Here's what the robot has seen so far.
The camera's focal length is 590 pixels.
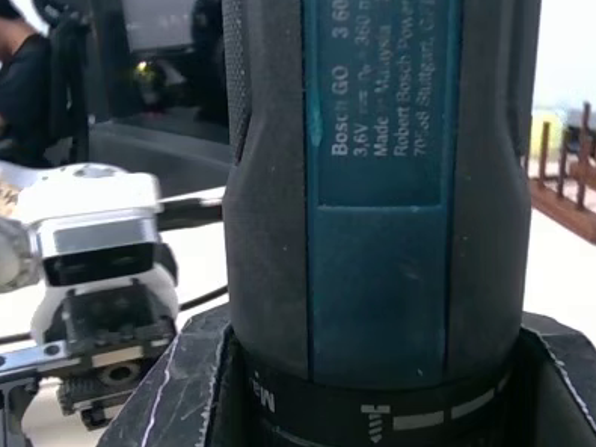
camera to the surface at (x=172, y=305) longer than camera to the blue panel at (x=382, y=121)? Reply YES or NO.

YES.

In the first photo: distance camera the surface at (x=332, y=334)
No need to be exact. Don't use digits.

Six centimetres.

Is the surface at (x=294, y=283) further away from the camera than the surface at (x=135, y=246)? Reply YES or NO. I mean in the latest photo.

NO.

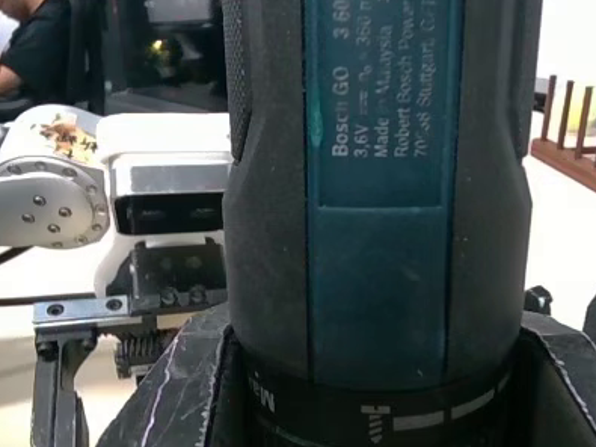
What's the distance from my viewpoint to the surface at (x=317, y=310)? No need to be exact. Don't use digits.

Six centimetres.

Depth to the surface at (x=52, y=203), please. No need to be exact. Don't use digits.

Twenty-six centimetres.

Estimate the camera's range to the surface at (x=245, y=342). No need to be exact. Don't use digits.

Seven centimetres.

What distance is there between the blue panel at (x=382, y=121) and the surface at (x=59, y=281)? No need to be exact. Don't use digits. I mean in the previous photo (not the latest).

Twenty-one centimetres.

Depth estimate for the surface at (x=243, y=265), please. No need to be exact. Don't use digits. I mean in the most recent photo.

Seven centimetres.

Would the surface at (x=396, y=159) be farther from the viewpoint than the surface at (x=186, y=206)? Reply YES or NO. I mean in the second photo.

NO.

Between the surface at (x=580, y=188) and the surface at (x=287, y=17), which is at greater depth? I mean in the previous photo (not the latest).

The surface at (x=580, y=188).

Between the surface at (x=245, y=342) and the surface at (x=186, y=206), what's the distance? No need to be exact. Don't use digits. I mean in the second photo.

Twelve centimetres.

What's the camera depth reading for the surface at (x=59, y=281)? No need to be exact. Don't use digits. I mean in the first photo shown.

Twenty-four centimetres.

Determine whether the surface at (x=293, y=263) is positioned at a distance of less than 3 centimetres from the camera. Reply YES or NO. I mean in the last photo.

NO.

